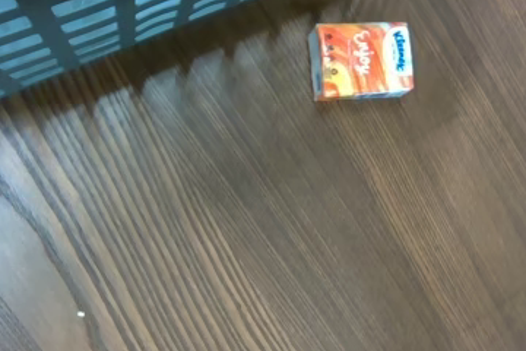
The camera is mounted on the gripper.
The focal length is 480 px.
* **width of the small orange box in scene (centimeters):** 5
